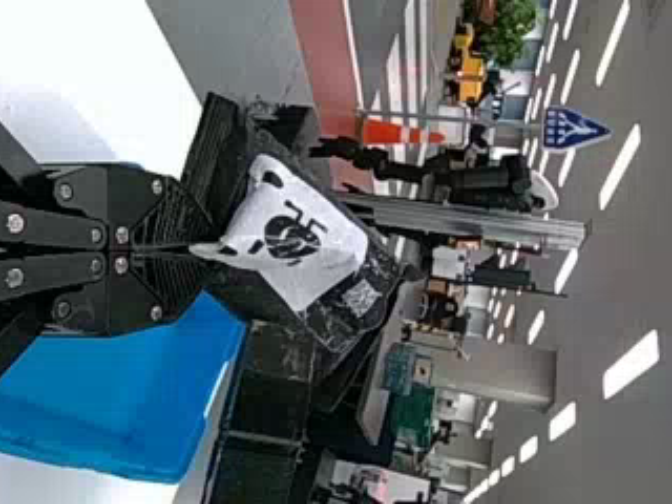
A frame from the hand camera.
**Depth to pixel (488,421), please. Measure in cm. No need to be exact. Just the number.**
752

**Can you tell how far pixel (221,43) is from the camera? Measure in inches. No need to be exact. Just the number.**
75

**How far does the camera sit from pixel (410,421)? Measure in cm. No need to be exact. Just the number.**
322

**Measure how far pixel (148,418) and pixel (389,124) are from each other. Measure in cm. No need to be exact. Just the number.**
372

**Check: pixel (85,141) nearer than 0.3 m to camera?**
Nope.

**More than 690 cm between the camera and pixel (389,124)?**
Nope.

